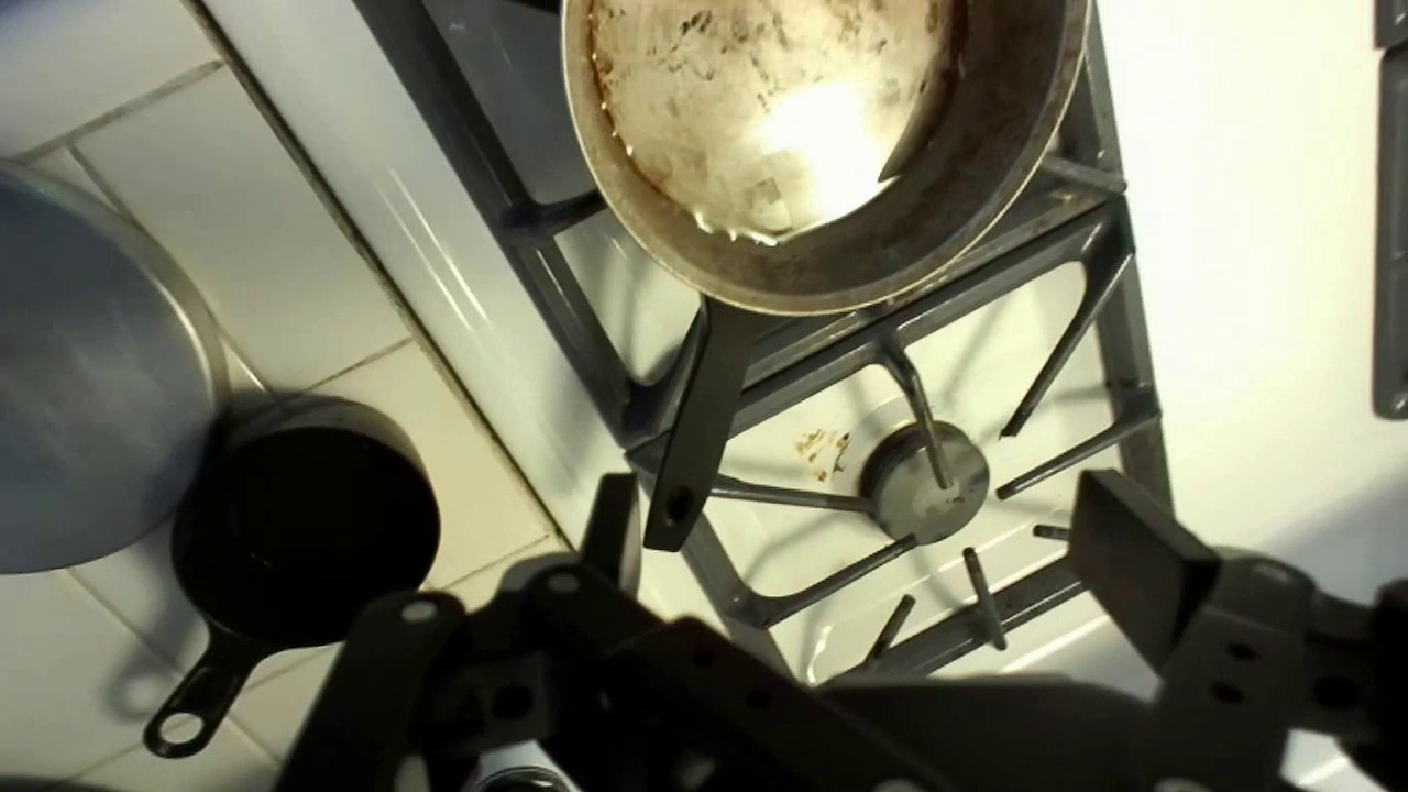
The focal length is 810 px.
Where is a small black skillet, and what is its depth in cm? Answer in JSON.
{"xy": [309, 518], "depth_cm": 32.4}
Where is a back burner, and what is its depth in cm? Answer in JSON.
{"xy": [924, 484], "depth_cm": 42.1}
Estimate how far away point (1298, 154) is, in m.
0.40
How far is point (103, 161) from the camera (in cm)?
27.3
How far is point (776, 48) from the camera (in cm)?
28.8
